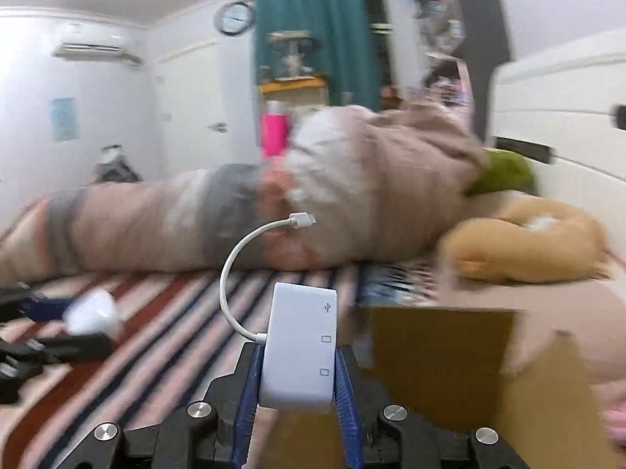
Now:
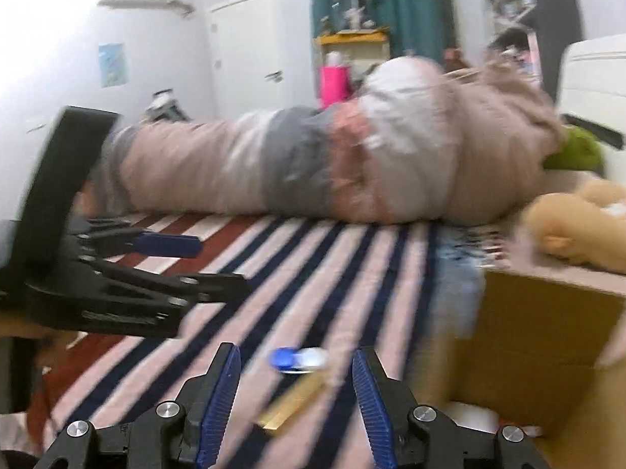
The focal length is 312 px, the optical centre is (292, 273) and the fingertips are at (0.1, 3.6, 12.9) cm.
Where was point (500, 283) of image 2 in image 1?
[387, 318]
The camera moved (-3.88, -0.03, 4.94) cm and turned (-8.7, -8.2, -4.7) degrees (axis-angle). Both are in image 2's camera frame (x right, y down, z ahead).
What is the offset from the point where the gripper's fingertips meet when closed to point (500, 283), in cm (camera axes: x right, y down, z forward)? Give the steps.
Match in image 1: (387, 318)
Lens distortion: too large to triangulate
Depth by eye ≈ 17.8 cm
Right of the camera ≈ 14.2 cm
Down from the camera ≈ 0.7 cm
Offset = (right, down, depth) - fingertips = (14.2, 0.7, 17.8) - (0.1, 3.6, 12.9) = (14.1, -2.9, 4.9) cm
Between the fingers? no
